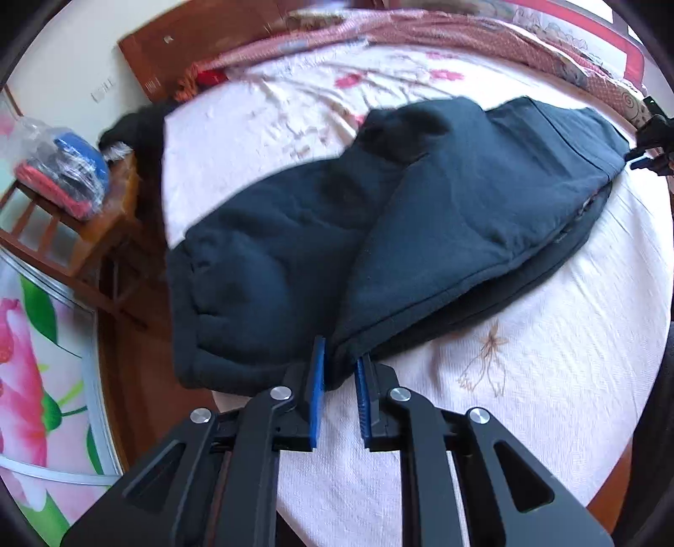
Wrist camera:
**Question:** The spot at pixel (x=191, y=122) and the bed at pixel (x=526, y=420): distance in inches?
**Answer:** 37.6 inches.

**Question:** Can you tell how far the bed at pixel (x=526, y=420) is from the camera in inches?
**Answer:** 5.0 inches.

**Question:** Find which of the spot at pixel (x=433, y=226) and the spot at pixel (x=294, y=171) lies farther from the camera.
**Answer:** The spot at pixel (x=294, y=171).

